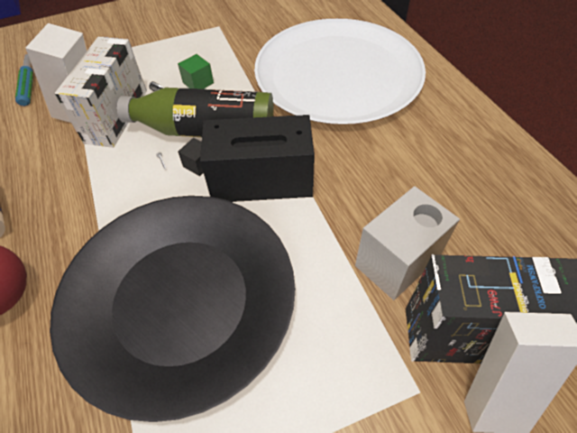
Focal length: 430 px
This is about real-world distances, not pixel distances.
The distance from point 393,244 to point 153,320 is 21.7 centimeters.
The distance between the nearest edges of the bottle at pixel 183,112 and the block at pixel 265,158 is 1.5 centimeters.
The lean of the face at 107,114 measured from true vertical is 0°.
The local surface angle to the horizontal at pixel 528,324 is 17°.
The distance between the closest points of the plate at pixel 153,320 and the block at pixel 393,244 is 6.0 centimeters.
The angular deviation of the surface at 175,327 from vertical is 90°.
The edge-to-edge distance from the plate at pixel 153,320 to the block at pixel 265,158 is 0.7 centimeters.
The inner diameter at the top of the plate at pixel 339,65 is 21.4 centimeters.
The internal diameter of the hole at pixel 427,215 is 2.4 centimeters.
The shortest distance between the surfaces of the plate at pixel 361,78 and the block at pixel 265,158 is 4.5 centimeters.
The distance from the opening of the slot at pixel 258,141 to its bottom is 0.7 centimeters.
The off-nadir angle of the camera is 35°.
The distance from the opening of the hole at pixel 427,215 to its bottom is 1.5 centimeters.
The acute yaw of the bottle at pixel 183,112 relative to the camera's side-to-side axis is 6°.
